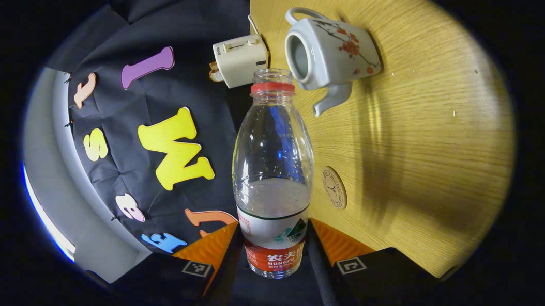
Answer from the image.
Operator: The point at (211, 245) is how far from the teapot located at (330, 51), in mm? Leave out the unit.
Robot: 162
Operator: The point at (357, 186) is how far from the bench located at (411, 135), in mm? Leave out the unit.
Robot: 127
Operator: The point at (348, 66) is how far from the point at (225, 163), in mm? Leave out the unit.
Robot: 598
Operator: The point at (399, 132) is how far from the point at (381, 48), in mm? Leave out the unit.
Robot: 80
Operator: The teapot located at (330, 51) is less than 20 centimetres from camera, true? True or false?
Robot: true
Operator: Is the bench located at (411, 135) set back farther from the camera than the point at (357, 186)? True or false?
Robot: false
